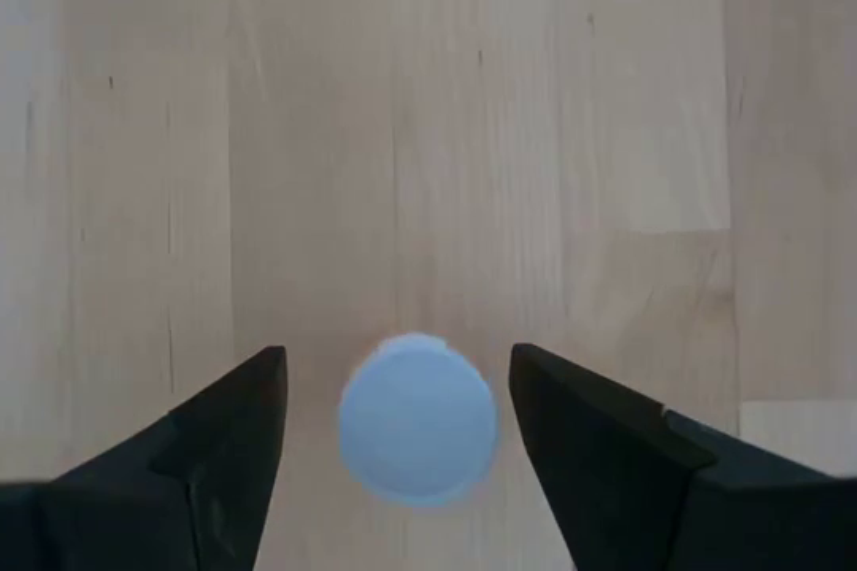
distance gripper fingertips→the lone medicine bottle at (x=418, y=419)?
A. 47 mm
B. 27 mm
B
